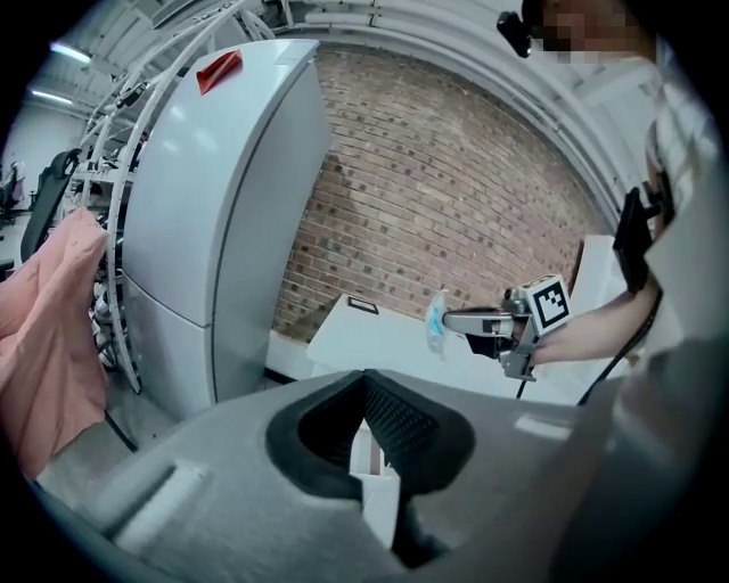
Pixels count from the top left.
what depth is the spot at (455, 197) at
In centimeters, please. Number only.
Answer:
86.4
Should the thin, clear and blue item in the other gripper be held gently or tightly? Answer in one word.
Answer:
Gently
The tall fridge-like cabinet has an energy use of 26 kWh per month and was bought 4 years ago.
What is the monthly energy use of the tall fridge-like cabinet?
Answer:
Its energy use is 26 kWh per month.
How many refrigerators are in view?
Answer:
There is one refrigerator.
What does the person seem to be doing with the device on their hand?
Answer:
gripping a small item
